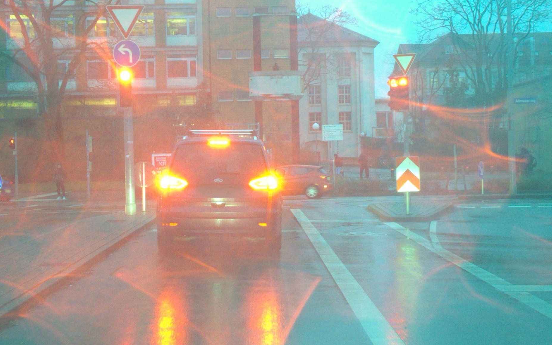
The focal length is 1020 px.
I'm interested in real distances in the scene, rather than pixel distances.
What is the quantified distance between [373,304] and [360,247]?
1.25 m

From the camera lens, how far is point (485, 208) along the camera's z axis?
21917mm

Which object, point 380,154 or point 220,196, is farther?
point 380,154

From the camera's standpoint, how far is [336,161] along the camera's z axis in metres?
22.4

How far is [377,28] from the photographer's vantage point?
82.8 ft

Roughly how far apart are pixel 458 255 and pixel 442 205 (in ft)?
3.68

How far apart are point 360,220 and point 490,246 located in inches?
111

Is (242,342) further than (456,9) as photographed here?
No

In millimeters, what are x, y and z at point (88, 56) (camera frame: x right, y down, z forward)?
(-4071, -2498, 22157)

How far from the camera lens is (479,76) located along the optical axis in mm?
21837

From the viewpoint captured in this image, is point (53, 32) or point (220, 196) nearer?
point (220, 196)

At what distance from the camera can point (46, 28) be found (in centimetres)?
2189

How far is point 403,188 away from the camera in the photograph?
22.2 m

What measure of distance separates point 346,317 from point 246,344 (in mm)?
8109

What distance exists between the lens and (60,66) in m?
22.1

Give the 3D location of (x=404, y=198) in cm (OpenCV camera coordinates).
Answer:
(278, 56, 2220)

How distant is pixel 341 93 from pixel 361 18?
358 cm

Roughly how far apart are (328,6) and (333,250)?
21.1 ft

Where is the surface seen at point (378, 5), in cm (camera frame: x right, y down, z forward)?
(251, -407, 2511)

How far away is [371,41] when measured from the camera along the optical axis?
25221 mm

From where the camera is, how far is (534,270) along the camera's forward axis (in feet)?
71.1
